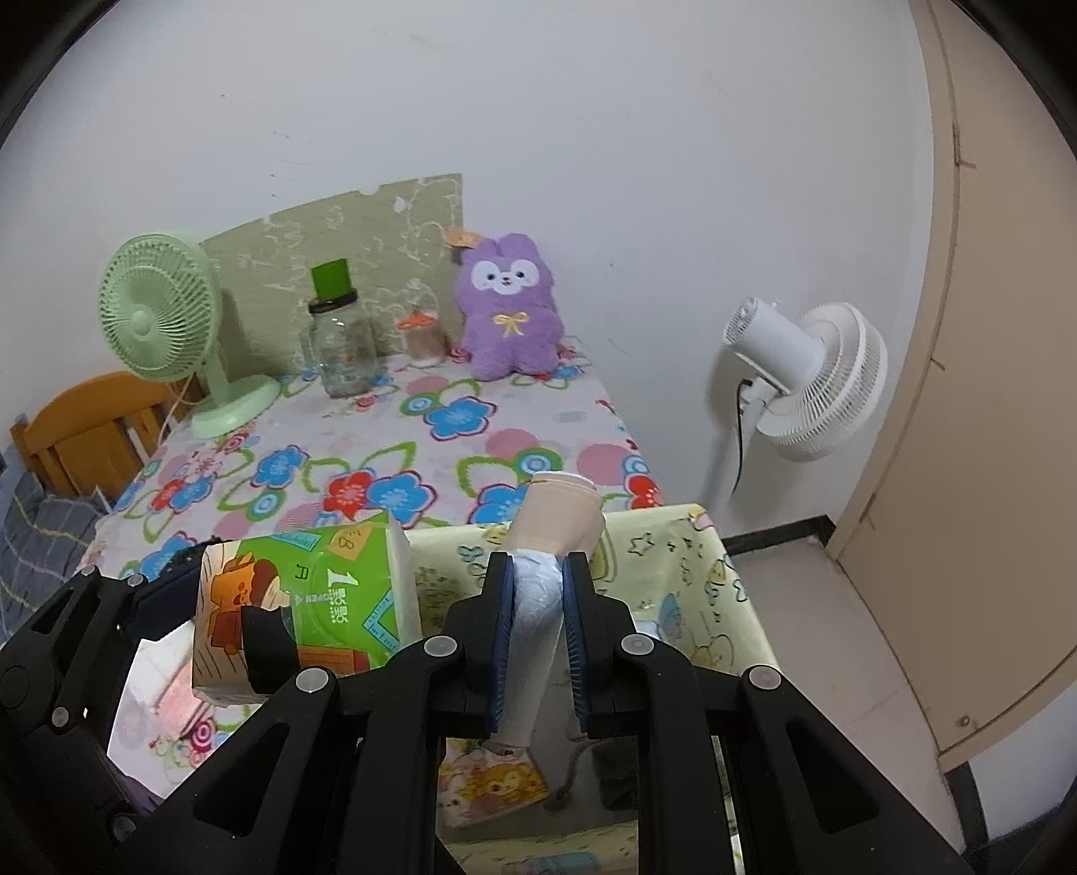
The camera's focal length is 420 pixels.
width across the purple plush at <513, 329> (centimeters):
12.4
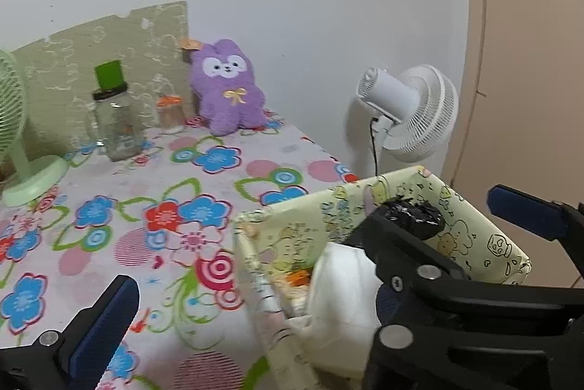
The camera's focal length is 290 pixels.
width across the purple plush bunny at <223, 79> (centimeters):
11.8
